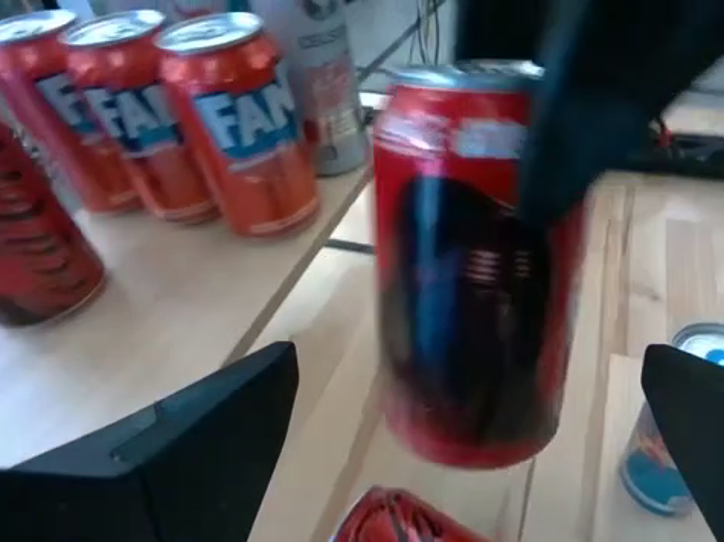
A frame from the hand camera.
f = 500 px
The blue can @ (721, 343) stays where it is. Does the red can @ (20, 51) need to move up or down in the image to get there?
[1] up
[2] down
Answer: 2
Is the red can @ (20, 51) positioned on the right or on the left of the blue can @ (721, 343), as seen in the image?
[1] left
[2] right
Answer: 1
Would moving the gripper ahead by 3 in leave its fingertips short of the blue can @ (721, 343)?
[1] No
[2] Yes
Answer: 2
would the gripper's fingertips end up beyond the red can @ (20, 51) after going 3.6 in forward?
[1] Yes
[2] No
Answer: 2
